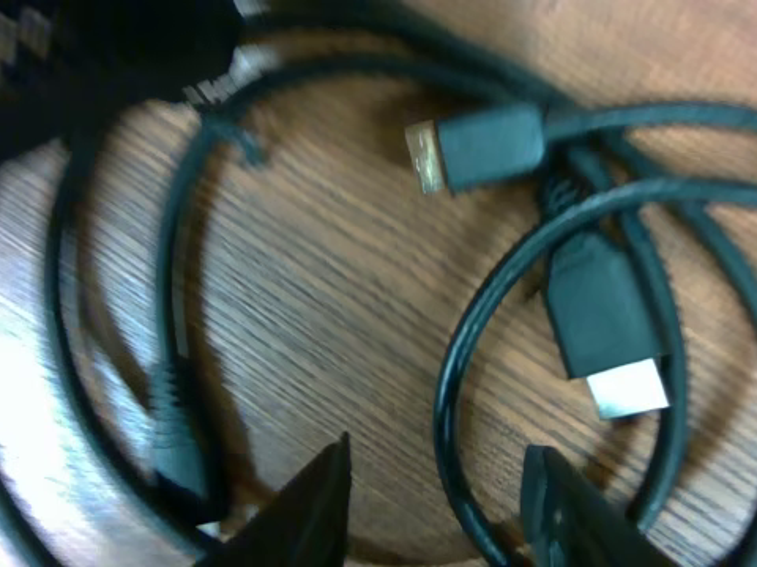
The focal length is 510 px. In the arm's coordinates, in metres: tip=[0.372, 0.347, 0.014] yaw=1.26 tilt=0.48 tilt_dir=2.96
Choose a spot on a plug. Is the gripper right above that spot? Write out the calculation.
Plug: at (607, 336)
Spot straight below the gripper: (448, 443)
Error right in the image ≈ 0.034 m
Error up in the image ≈ 0.025 m
Image right, in the arm's axes = (cos(yaw), sin(yaw)) = (cos(1.26), sin(1.26)) = (0.306, 0.952)
Image up, in the arm's axes = (-sin(yaw), cos(yaw)) = (-0.952, 0.306)
Move = error right × image right + error up × image up = 0.034 × (0.306, 0.952) + 0.025 × (-0.952, 0.306) = (-0.013, 0.040) m
New position = tip + move = (0.372, 0.347) + (-0.013, 0.040) = (0.359, 0.387) m
Distance to move = √((-0.013)² + 0.040²) = 0.042 m
Lined up (within 0.02 m)? 0.042 ≥ 0.02, so no
